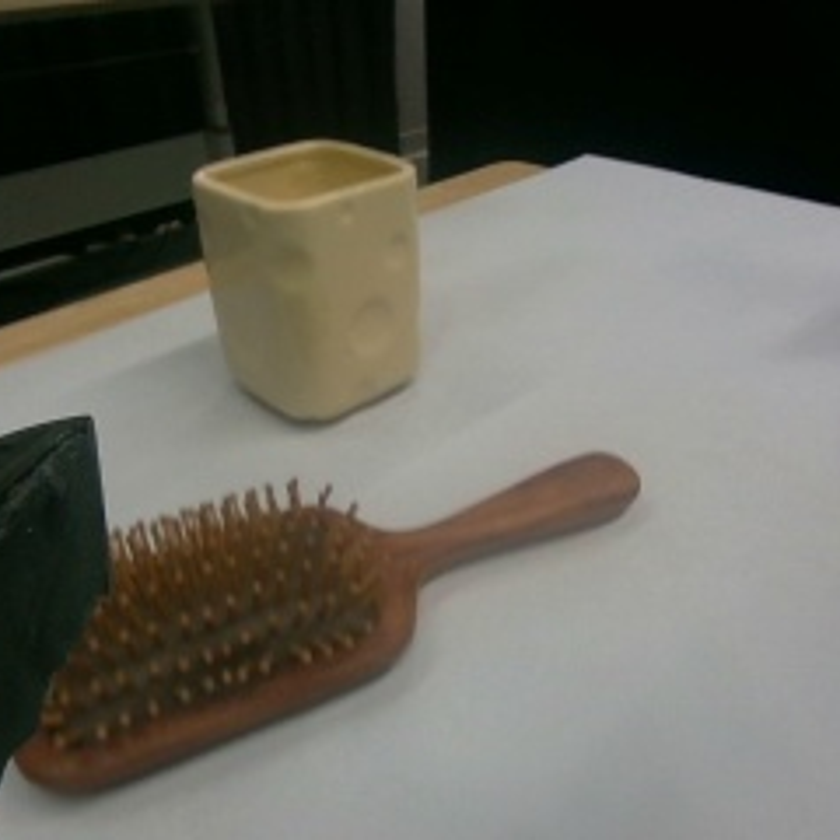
If the handle were pushed directly toward the centre of the photo, which way would it move in the image, right or left?

Left

Pulling a blind down over this picture from the top, which disappears first: the cup or the hairbrush?

The cup

After a 90-degree counterclockwise rotation of the image, is the handle positioned below or above the hairbrush?

Above

Scrolling through this picture from its upper end, which of the cup or the hairbrush do you come across first?

The cup

